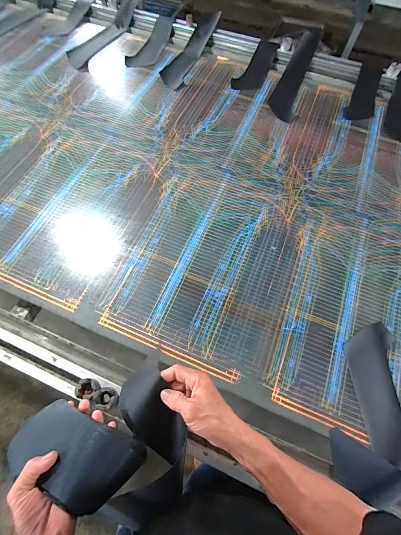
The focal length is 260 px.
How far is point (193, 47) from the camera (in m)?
0.914
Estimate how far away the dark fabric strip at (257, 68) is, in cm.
93.6
